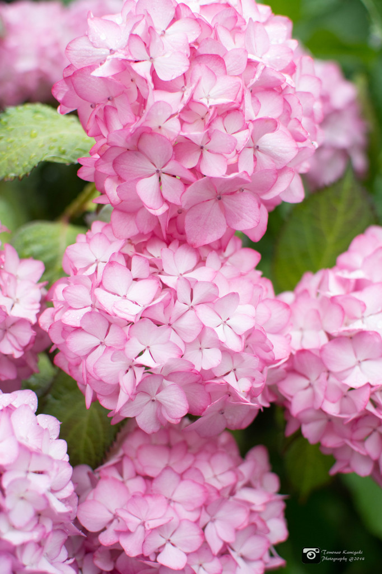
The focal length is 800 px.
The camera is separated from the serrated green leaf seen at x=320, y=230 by 51.2 cm.
